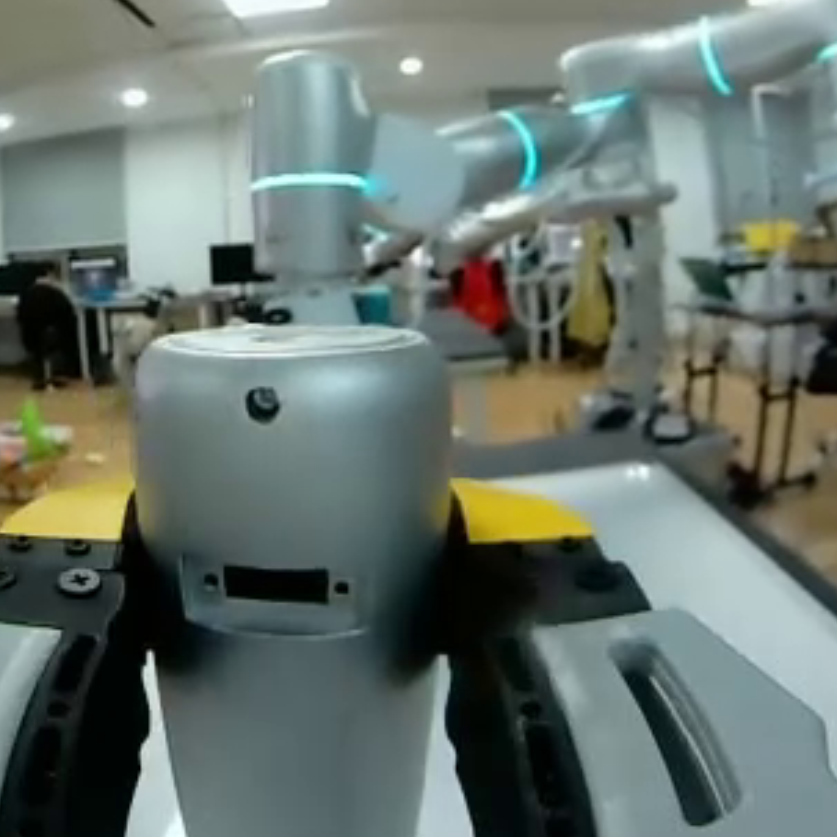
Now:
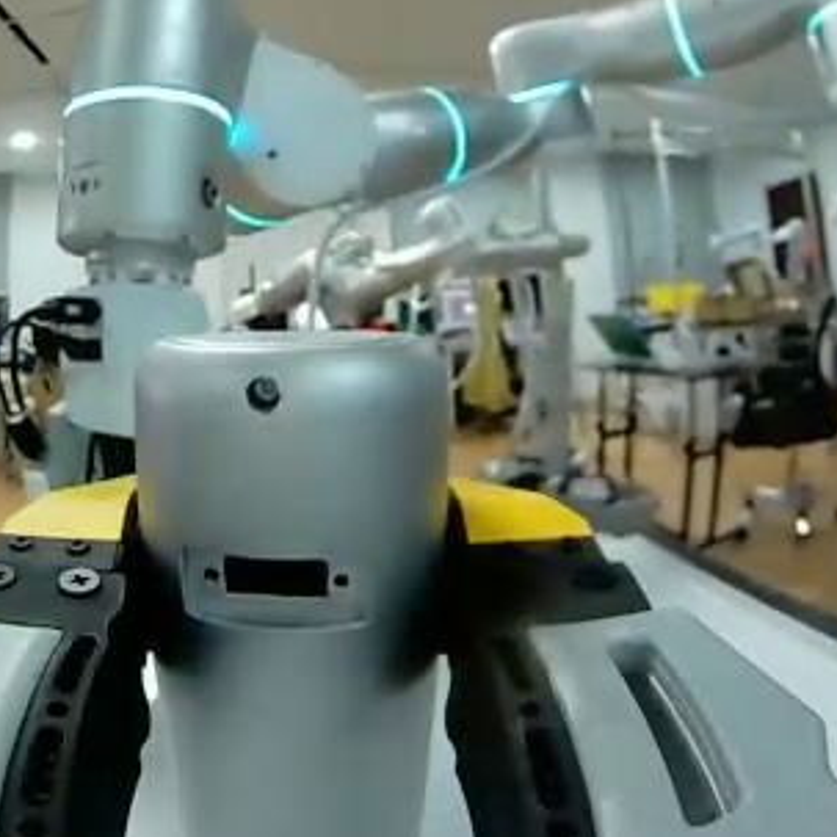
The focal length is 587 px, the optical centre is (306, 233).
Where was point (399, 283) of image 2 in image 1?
[499, 233]
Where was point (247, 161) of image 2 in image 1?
[378, 206]
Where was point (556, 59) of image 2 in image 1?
[612, 76]
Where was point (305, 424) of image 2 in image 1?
moved
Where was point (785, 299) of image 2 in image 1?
out of view
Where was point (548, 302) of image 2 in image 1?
[640, 246]
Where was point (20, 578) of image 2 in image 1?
on the gripper
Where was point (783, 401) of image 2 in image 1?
out of view
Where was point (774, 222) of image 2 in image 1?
out of view
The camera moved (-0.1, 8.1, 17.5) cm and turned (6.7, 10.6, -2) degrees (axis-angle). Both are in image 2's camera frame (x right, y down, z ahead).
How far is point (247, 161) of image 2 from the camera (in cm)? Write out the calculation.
In image 1: (378, 206)
Lens distortion: small
With the camera's turn undone = (378, 206) rotated by (-6.7, -10.6, 2) degrees = (269, 275)
Disparity in y = 275 - 161 = 114 px
Pixels from centre = 275 - 233 = 42 px
Depth = (focal length * move down - pixels from centre * move ahead) / disparity = (587 * 8.1 - 42 * 17.5) / 114 = (4754.7 - 735) / 114 = 4019.7 / 114 = 35.3 cm
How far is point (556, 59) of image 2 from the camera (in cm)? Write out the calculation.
In image 1: (612, 76)
Lens distortion: too large to triangulate
Depth ~ 56.4 cm
